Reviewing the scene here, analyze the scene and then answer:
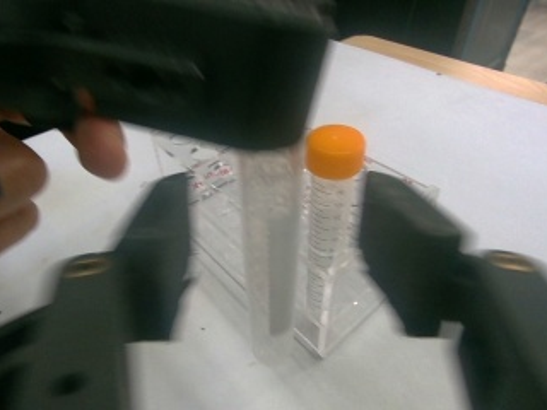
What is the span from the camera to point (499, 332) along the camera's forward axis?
0.07m

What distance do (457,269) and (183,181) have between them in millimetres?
82

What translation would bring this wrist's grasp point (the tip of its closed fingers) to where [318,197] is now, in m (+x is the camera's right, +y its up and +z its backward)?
(0.016, 0.009, -0.030)

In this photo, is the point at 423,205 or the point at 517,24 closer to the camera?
the point at 423,205

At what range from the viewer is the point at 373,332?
20.9 centimetres

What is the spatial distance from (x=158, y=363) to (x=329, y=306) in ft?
0.33

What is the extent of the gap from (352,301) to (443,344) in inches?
2.05

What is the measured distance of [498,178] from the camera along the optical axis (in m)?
0.31

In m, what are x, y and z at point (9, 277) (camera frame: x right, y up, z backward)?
(-0.177, -0.049, -0.237)

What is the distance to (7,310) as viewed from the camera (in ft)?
0.72

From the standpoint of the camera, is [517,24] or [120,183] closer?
[120,183]

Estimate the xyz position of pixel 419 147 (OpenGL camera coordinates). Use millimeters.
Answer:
(130, 51, -341)

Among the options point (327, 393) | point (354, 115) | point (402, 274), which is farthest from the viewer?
point (354, 115)

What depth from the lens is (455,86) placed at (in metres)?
0.43

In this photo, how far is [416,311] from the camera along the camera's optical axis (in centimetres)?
10.2

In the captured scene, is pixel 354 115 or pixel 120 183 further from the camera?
pixel 354 115

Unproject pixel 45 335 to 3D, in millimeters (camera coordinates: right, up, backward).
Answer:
(-41, -24, -64)

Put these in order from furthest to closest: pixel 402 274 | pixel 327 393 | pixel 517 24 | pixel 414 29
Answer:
pixel 517 24 → pixel 414 29 → pixel 327 393 → pixel 402 274

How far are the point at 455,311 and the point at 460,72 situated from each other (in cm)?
48.8

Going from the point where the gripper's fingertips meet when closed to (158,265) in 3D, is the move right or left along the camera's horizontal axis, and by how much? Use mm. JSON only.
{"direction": "left", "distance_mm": 29}

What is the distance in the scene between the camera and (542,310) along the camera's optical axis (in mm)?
75

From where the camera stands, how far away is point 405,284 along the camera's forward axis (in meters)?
0.10

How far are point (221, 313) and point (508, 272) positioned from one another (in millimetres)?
164

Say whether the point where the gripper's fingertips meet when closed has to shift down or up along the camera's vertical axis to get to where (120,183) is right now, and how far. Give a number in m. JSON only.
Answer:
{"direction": "up", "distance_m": 0.025}

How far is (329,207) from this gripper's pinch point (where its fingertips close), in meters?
0.04

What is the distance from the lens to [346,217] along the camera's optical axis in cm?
15.1
